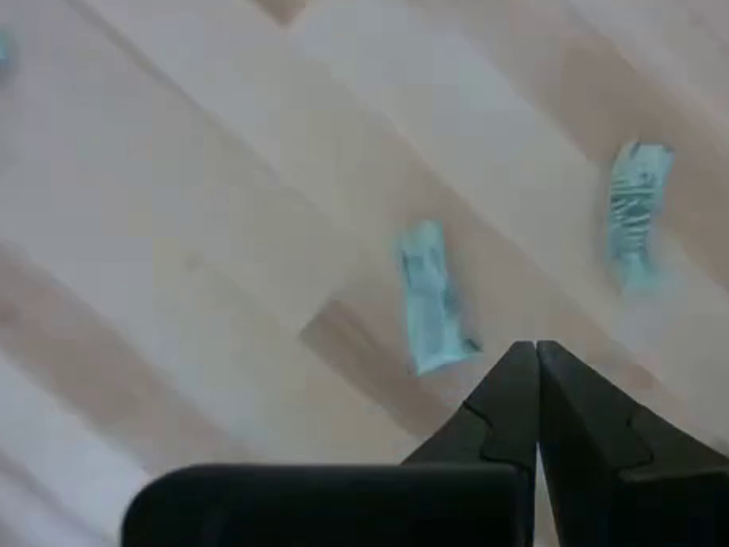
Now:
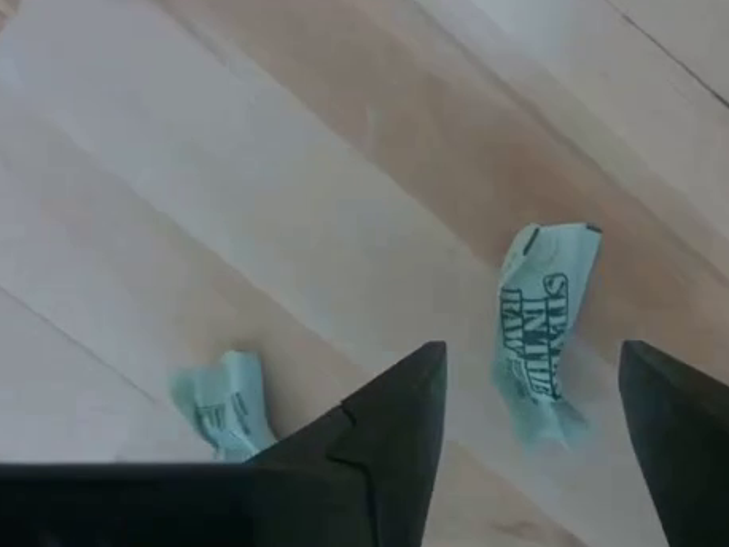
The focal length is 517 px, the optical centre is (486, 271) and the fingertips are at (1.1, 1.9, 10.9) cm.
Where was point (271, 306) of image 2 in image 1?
[455, 190]
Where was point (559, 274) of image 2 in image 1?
[650, 173]
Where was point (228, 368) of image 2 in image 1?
[425, 231]
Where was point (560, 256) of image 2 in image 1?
[650, 163]
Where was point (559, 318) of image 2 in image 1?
[649, 200]
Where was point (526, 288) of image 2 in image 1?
[629, 179]
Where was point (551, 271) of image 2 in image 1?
[645, 170]
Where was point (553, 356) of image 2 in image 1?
[644, 225]
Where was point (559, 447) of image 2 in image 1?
[641, 294]
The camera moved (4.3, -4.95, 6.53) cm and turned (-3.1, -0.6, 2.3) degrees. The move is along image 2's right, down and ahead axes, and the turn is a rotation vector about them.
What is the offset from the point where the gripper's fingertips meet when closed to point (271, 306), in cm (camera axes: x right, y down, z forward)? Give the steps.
In image 1: (455, 190)
Lens distortion: small
Corrected for the turn = (455, 190) rotated by (3.1, 0.6, -2.3) degrees = (456, 162)
Disparity in x = 456 - 271 = 185 px
Pixels from centre = 456 - 486 = -30 px
Depth = (focal length · move right - pixels from centre · move ahead) / disparity = (517 · 4.3 - (-30) · 6.53) / 185 = (2223.1 - (-195.9)) / 185 = 2419 / 185 = 13.1 cm
Right of the camera = (x - centre x) · depth / focal length = (271 - 486) · 13.1 / 517 = -5.4 cm
Down from the camera = (y - centre y) · depth / focal length = (306 - 271) · 13.1 / 517 = 0.9 cm
From the fingertips = (right, down, depth) - fingertips = (-5.4, 0.9, 13.1) - (1.1, 1.9, 10.9) = (-6.5, -1.0, 2.2) cm
Between the fingers? no
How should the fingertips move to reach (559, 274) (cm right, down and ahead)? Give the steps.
In image 1: (650, 173)
Lens distortion: small
Corrected for the turn = (650, 173) rotated by (3.1, 0.6, -2.3) degrees = (653, 137)
Disparity in y = 137 - 274 = -137 px
Pixels from centre = 137 - 271 = -134 px
Depth = (focal length · move down - pixels from centre · move ahead) / disparity = (517 · (-4.95) - (-134) · 6.53) / (-137) = (-2559.15 - (-875.02)) / (-137) = -1684.13 / (-137) = 12.3 cm
Right of the camera = (x - centre x) · depth / focal length = (559 - 486) · 12.3 / 517 = 1.7 cm
Down from the camera = (y - centre y) · depth / focal length = (274 - 271) · 12.3 / 517 = 0.1 cm
From the fingertips = (right, down, depth) - fingertips = (1.7, 0.1, 12.3) - (1.1, 1.9, 10.9) = (0.6, -1.8, 1.4) cm
Between the fingers? no
